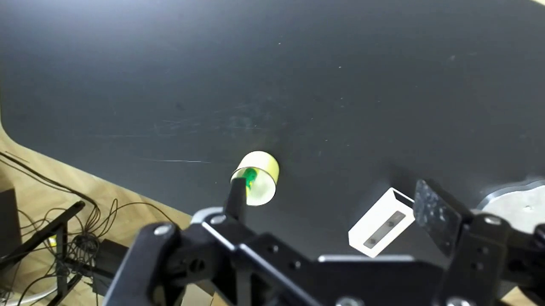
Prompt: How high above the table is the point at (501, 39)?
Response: 0.0 in

